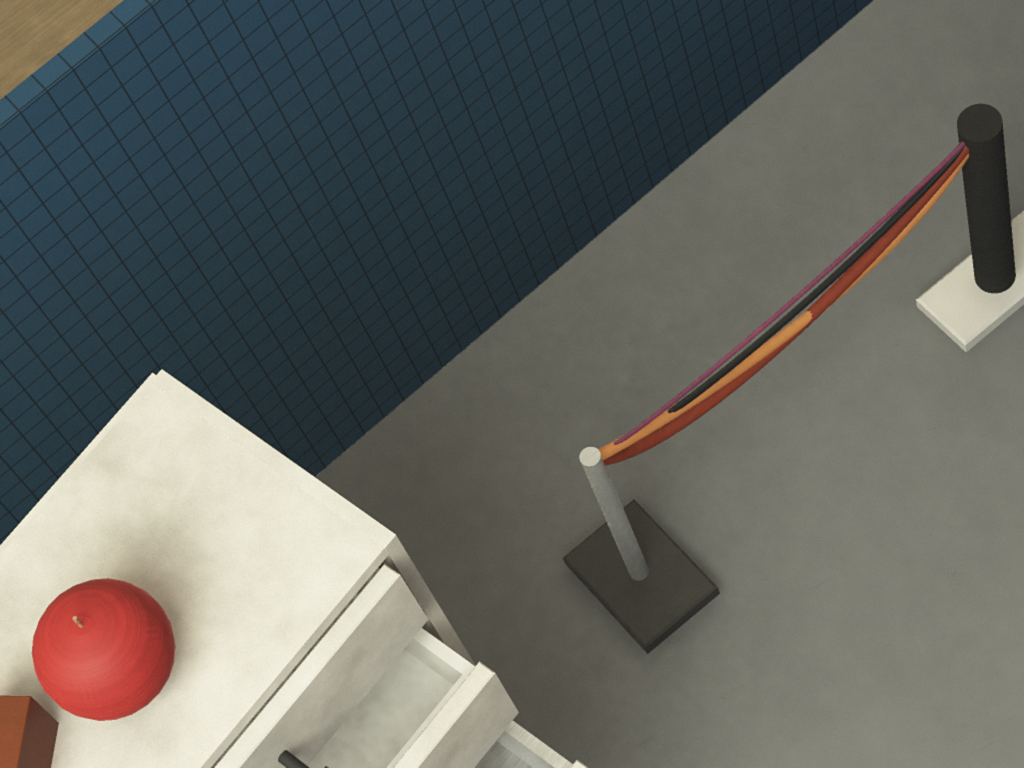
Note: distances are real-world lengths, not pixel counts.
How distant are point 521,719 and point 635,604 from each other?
0.371 feet

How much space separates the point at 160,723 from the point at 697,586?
1.718ft

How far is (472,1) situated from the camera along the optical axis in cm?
216.3

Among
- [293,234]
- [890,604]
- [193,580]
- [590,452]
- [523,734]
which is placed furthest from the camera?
[293,234]

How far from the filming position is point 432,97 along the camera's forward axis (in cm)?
221.3

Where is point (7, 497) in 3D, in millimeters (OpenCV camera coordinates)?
(-410, 92, 2185)

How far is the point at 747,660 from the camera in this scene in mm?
1863

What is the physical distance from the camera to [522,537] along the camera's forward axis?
1.941m

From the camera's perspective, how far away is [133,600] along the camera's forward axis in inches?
56.64

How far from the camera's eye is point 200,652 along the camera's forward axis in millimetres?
1483

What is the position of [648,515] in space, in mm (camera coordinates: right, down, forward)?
(97, 94, 1913)

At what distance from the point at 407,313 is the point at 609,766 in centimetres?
66.4

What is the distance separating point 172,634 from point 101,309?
691 mm

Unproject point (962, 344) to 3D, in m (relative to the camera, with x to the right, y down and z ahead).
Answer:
(0.323, -0.028, 1.927)

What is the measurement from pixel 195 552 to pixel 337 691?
11.2cm

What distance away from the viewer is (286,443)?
7.917 feet

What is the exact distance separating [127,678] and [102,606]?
0.133ft

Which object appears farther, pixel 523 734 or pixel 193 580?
pixel 523 734

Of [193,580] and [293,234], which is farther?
[293,234]

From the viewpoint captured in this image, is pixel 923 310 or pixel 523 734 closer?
pixel 523 734

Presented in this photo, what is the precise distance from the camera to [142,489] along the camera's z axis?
1.538 m

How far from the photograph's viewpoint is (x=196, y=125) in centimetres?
203.3

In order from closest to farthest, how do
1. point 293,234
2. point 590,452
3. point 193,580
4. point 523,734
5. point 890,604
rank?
point 193,580 < point 523,734 < point 590,452 < point 890,604 < point 293,234
